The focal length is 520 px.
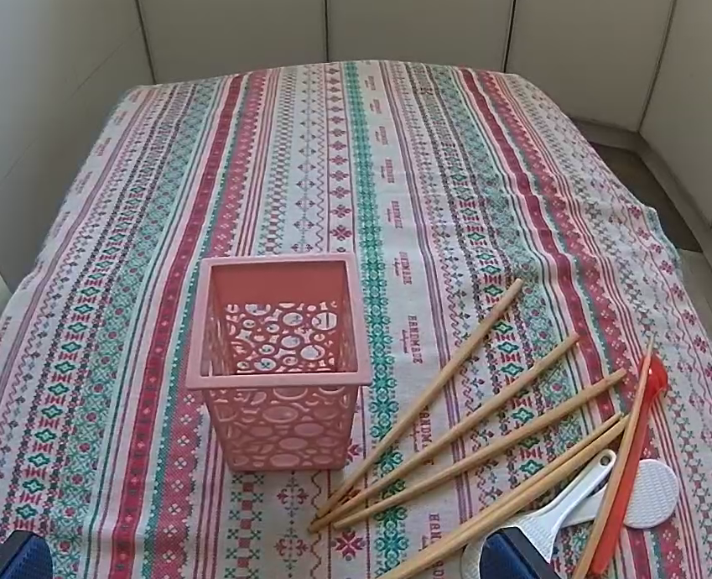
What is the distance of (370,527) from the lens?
26.2 cm

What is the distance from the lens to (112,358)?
0.324 meters

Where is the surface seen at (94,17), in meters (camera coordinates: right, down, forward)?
(-0.432, -0.515, 0.752)

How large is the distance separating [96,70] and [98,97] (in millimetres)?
52

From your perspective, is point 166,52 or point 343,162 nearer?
point 343,162

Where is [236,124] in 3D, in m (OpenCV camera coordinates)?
(-0.127, -0.191, 0.557)

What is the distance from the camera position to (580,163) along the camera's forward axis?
0.548 m

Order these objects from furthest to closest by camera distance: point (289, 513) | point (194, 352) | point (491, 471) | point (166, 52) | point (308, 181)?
1. point (166, 52)
2. point (308, 181)
3. point (491, 471)
4. point (289, 513)
5. point (194, 352)

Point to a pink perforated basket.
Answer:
[280, 362]

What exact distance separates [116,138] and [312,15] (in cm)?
64.9

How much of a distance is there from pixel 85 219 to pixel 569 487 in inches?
17.85

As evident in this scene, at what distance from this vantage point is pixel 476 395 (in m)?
0.326

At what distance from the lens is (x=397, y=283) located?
38.8 cm

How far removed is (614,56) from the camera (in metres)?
1.044

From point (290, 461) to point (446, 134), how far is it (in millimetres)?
421

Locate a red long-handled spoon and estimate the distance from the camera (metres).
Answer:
[631, 467], 0.292 metres

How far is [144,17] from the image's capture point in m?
0.967

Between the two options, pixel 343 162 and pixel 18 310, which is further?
pixel 343 162

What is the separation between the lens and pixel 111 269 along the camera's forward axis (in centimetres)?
38.5
